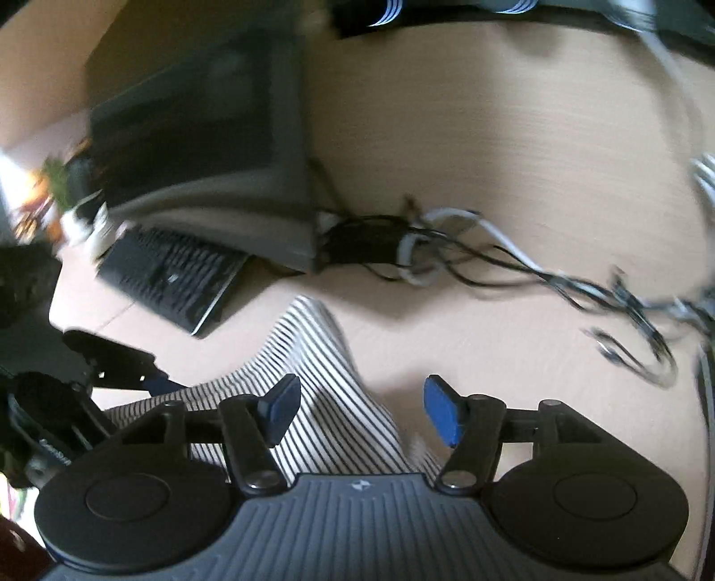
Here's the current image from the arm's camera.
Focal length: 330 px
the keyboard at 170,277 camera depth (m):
0.432
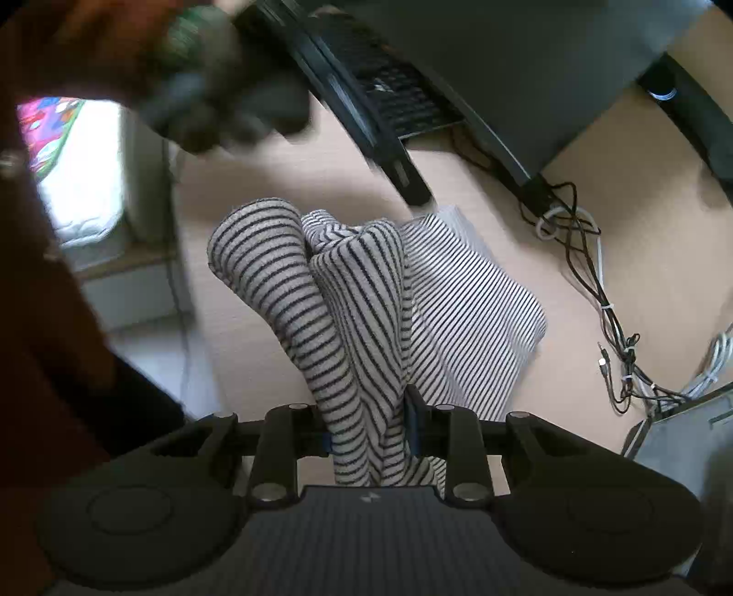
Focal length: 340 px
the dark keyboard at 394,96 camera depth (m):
0.434
